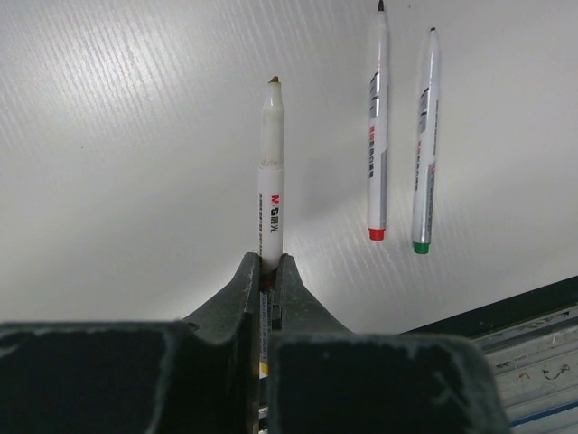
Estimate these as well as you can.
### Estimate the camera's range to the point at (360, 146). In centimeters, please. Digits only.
21.0

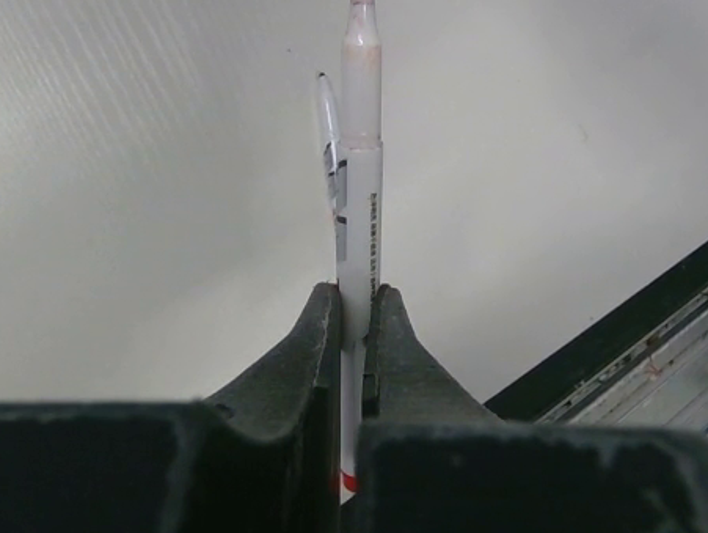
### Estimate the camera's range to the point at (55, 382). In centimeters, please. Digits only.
24.0

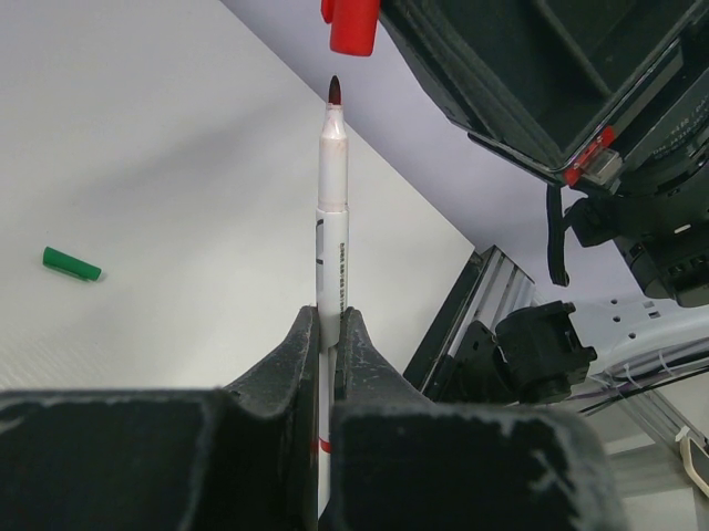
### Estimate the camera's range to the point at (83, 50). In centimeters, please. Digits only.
47.8

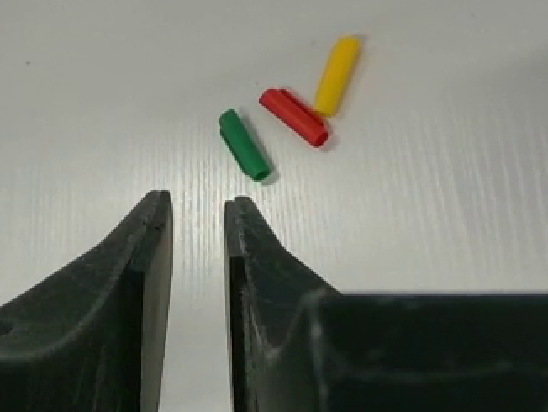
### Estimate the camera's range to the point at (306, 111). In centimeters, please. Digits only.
34.0

